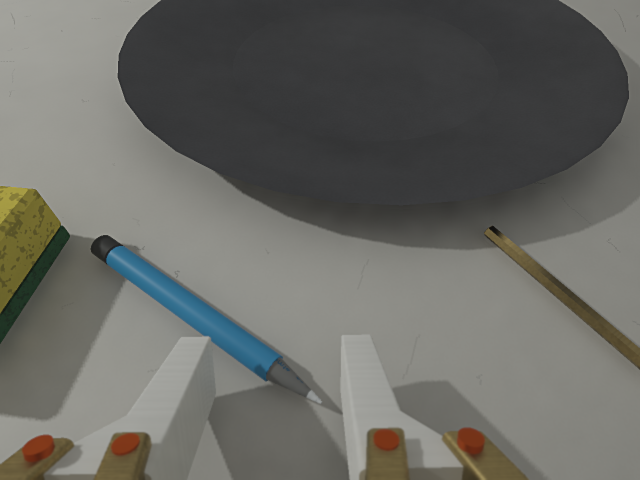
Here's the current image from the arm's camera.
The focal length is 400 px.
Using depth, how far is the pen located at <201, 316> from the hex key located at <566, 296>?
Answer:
12cm.
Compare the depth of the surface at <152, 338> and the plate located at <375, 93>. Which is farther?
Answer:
The plate located at <375, 93>.
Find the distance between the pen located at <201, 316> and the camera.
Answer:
12cm.
